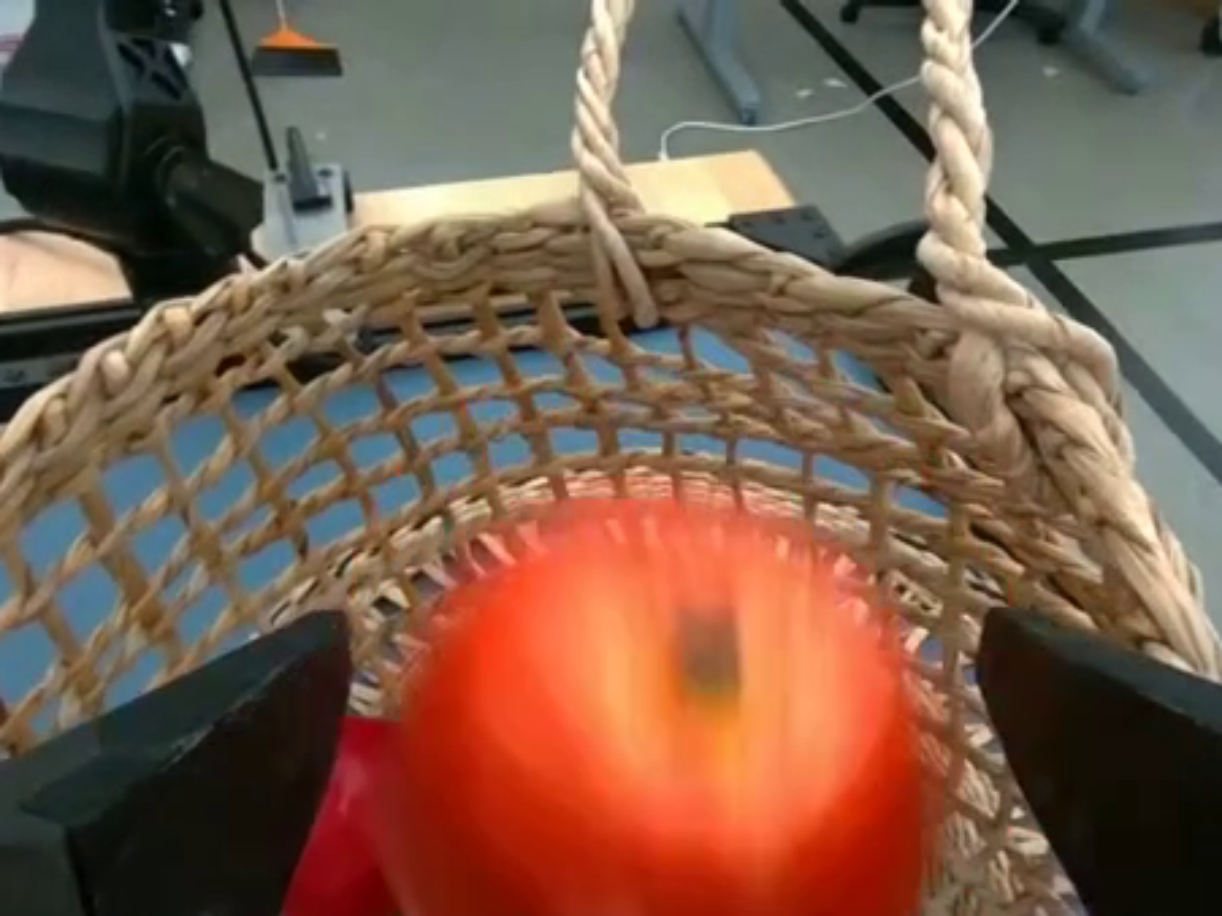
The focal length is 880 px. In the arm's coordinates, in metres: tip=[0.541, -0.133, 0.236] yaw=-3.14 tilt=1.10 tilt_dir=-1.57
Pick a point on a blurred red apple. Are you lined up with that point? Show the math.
Blurred red apple: at (670, 746)
Going straight down, the gripper lands at: (659, 670)
Error right in the picture ≈ 0.001 m
Error up in the picture ≈ -0.011 m
Picture right, in the arm's axes = (cos(yaw), sin(yaw)) = (cos(-3.14), sin(-3.14)) = (-1.000, -0.002)
Picture up, in the arm's axes = (-sin(yaw), cos(yaw)) = (0.002, -1.000)
Move = error right × picture right + error up × picture up = 0.001 × (-1.000, -0.002) + (-0.011) × (0.002, -1.000) = (-0.001, 0.011) m
Target = tip + move = (0.541, -0.133) + (-0.001, 0.011) = (0.540, -0.122) m
Distance to move = √((-0.001)² + 0.011²) = 0.011 m
Lined up (within 0.02 m)? 0.011 < 0.02, so yes
